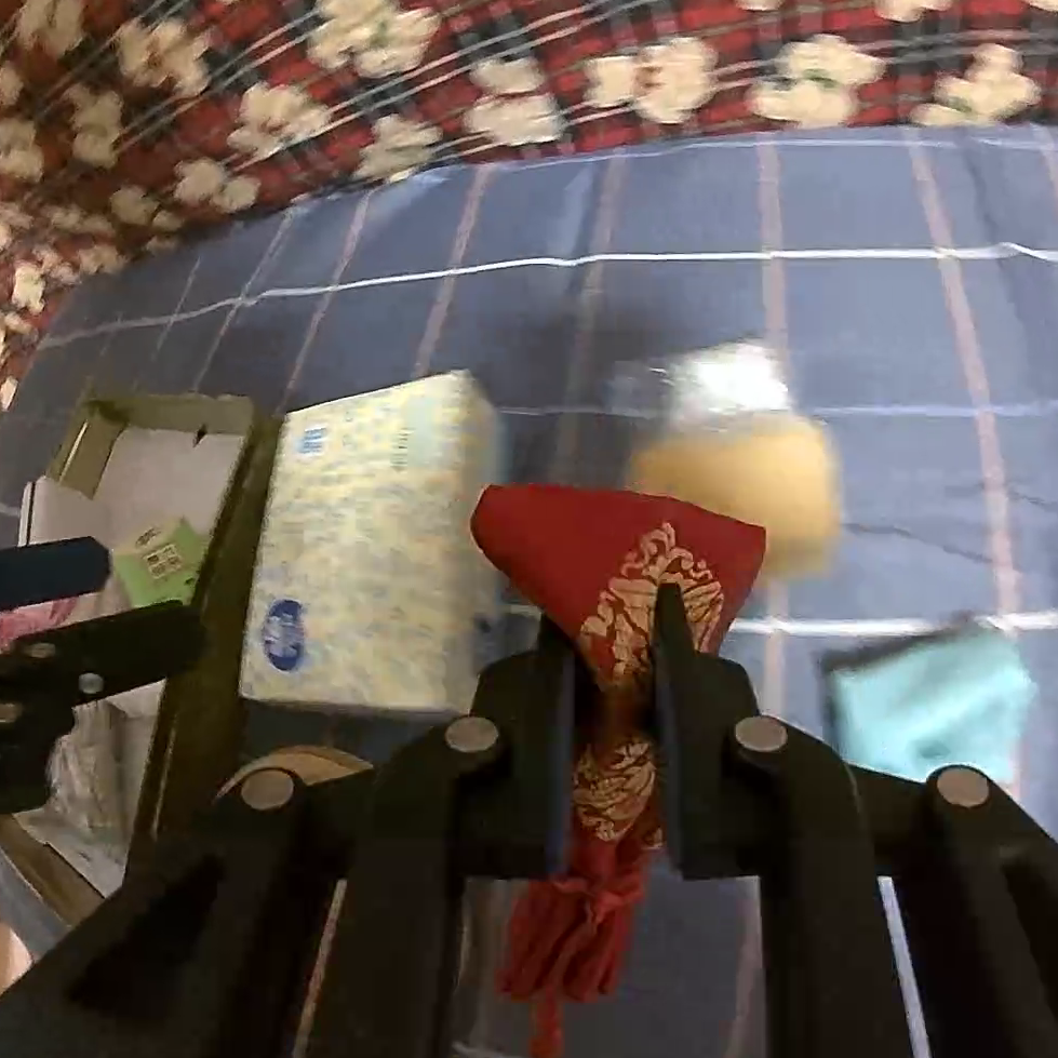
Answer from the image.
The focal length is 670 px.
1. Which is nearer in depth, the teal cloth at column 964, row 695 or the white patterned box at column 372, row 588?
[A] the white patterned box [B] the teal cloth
B
